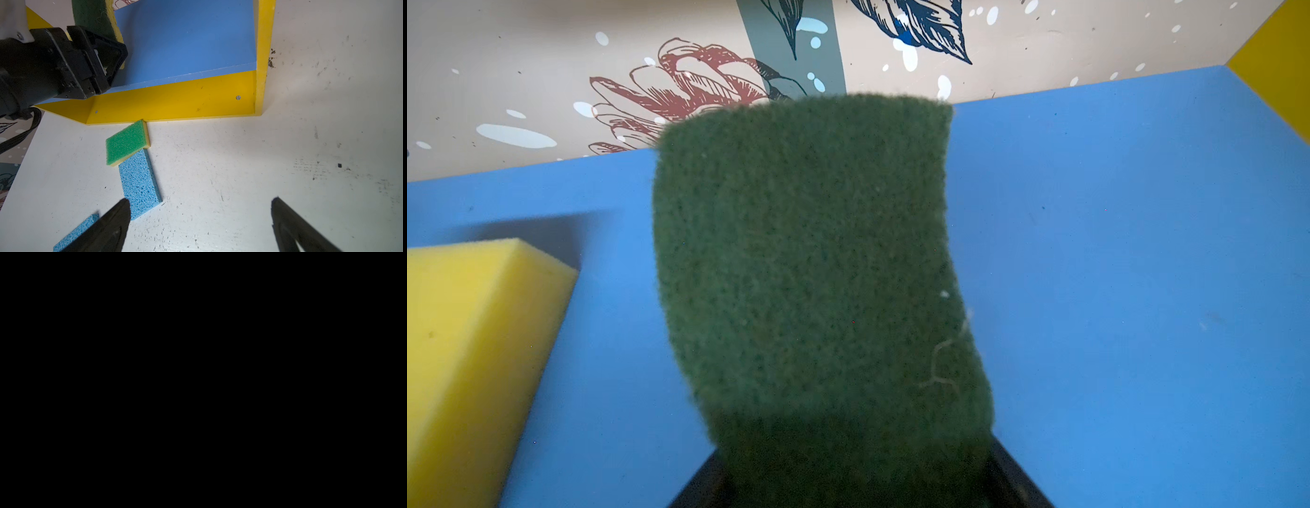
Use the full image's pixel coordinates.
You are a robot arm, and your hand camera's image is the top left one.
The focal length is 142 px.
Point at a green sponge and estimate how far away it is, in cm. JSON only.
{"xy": [125, 142], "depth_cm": 34.6}
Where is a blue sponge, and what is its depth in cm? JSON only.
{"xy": [139, 183], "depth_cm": 30.4}
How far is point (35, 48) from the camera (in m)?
0.137
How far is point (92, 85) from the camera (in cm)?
16.7
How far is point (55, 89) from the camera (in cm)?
15.2
